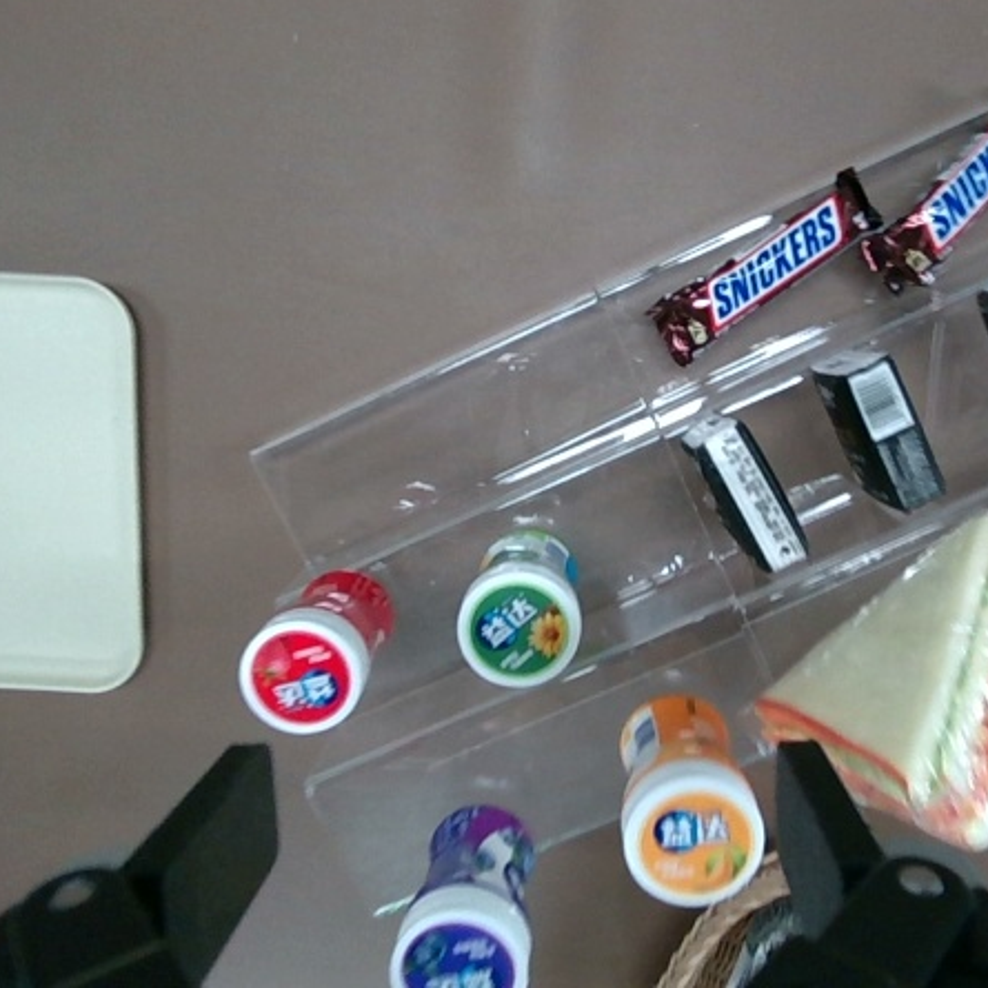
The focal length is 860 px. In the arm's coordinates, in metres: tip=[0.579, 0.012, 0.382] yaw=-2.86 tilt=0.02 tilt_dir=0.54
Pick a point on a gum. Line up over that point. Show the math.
Gum: pixel (511, 855)
Where the gripper would land: (588, 459)
Gap right in the image ≈ -0.035 m
Gap up in the image ≈ -0.160 m
Image right, in the arm's axes = (cos(yaw), sin(yaw)) = (cos(-2.86), sin(-2.86)) = (-0.961, -0.278)
Image up, in the arm's axes = (-sin(yaw), cos(yaw)) = (0.278, -0.961)
Move = gap right × image right + gap up × image up = -0.035 × (-0.961, -0.278) + (-0.160) × (0.278, -0.961) = (-0.011, 0.163) m
Goal = tip + move = (0.579, 0.012) + (-0.011, 0.163) = (0.568, 0.175) m
Length of the move = √((-0.011)² + 0.163²) = 0.163 m
Lined up before the move (within 0.02 m)? 0.163 ≥ 0.02, so no
